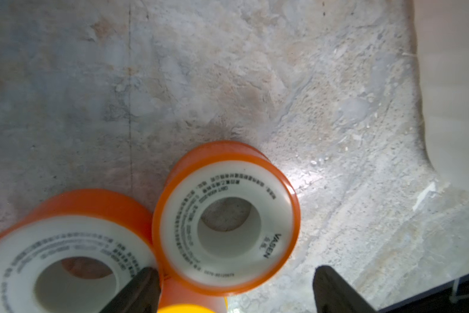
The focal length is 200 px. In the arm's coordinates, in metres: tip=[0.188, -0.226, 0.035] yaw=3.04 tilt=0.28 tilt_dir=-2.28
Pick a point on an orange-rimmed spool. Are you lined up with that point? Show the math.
Orange-rimmed spool: pixel (221, 264)
Spot straight below the gripper: (235, 265)
Gap right in the image ≈ -0.007 m
Gap up in the image ≈ 0.000 m
Image right, in the arm's axes = (cos(yaw), sin(yaw)) = (cos(3.04), sin(3.04)) = (-0.995, 0.101)
Image up, in the arm's axes = (-sin(yaw), cos(yaw)) = (-0.101, -0.995)
Move = gap right × image right + gap up × image up = -0.007 × (-0.995, 0.101) + 0.000 × (-0.101, -0.995) = (0.007, -0.001) m
Goal = tip + move = (0.188, -0.226) + (0.007, -0.001) = (0.195, -0.227) m
Distance to move = √(0.007² + (-0.001)²) = 0.007 m
Lined up (within 0.02 m)? 0.007 < 0.02, so yes
